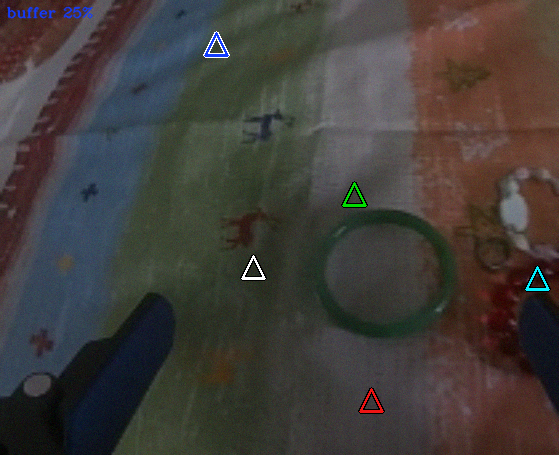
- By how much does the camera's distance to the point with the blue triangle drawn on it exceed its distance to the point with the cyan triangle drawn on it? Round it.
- 16 cm
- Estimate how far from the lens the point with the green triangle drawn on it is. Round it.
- 24 cm
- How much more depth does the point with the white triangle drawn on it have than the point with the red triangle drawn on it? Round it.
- 5 cm
